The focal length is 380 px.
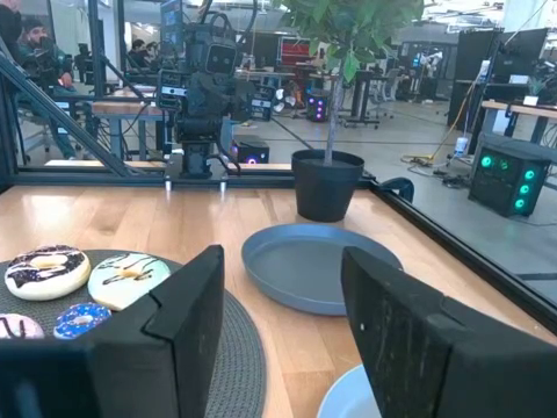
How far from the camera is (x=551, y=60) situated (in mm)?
3638

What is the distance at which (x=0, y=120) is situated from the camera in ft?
2.071

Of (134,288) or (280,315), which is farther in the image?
(280,315)

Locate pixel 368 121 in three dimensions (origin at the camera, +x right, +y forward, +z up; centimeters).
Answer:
(115.9, 503.1, 114.4)

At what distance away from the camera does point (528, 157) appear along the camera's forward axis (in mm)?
3443

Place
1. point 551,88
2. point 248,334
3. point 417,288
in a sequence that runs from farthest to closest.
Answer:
point 551,88 → point 248,334 → point 417,288

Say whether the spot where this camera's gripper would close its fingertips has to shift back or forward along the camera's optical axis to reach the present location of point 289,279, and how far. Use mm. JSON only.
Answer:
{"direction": "forward", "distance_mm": 334}

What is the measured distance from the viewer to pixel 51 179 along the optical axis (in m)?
0.692

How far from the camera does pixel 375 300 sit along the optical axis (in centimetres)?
8.5

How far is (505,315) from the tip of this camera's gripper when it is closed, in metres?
0.409

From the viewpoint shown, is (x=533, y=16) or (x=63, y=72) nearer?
(x=63, y=72)

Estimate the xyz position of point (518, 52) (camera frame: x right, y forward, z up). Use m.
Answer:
(2.290, 3.806, 1.500)

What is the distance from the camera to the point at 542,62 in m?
3.640

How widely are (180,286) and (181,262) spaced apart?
401 mm

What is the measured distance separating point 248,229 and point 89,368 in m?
0.539

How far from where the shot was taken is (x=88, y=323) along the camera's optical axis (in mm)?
310

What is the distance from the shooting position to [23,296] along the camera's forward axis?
0.347 meters

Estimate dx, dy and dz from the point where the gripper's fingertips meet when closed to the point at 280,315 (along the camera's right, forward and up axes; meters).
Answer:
(0.000, 0.274, -0.089)

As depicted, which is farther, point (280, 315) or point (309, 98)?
point (309, 98)

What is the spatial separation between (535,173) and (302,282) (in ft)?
12.278

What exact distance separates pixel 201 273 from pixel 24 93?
0.732 m

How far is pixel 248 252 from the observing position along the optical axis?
48.1 centimetres

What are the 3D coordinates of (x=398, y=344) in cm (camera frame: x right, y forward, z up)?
(2.4, 7.7, -2.7)

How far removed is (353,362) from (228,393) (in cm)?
11.3

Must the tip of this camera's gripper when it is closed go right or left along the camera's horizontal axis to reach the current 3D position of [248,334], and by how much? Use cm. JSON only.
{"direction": "left", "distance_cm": 2.9}

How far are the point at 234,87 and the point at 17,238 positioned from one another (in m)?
0.378

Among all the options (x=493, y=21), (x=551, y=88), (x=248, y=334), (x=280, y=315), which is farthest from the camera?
(x=493, y=21)
